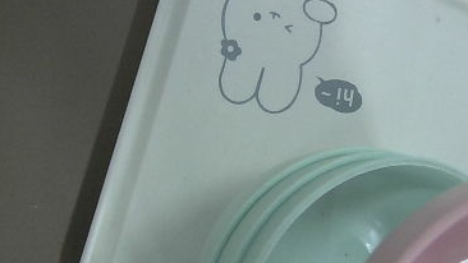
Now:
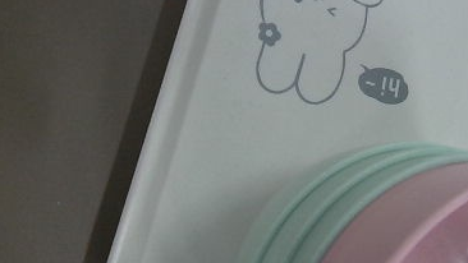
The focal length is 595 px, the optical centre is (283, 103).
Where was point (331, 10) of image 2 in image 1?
[288, 27]
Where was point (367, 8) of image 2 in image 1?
[322, 25]
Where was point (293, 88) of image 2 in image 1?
[253, 99]
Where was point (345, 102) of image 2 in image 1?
[303, 111]
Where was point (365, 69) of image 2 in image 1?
[320, 81]
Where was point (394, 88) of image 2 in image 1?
[348, 98]
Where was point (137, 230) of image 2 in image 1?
[109, 231]
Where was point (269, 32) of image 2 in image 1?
[230, 48]
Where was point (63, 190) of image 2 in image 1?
[40, 195]
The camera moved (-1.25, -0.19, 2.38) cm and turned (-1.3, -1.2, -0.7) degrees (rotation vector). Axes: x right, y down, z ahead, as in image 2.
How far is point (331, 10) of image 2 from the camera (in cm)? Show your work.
Same point in image 1: (288, 27)
Lens distortion: small
With the camera's turn undone = (288, 27) rotated by (1.3, 1.2, 0.7) degrees = (302, 13)
Shift in x = 302 - 331 = -29 px
Pixels from centre = 302 - 283 = 19 px
Depth = (focal length * move right - pixels from centre * move ahead) / shift = (595 * (-1.25) - 19 * 2.38) / (-29) = (-743.75 - 45.22) / (-29) = -788.97 / (-29) = 27.2 cm
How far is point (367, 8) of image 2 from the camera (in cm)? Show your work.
Same point in image 1: (322, 25)
Lens distortion: small
With the camera's turn undone = (322, 25) rotated by (1.3, 1.2, 0.7) degrees = (336, 12)
Shift in x = 336 - 367 = -31 px
Pixels from centre = 336 - 283 = 53 px
Depth = (focal length * move right - pixels from centre * move ahead) / shift = (595 * (-1.25) - 53 * 2.38) / (-31) = (-743.75 - 126.14) / (-31) = -869.89 / (-31) = 28.1 cm
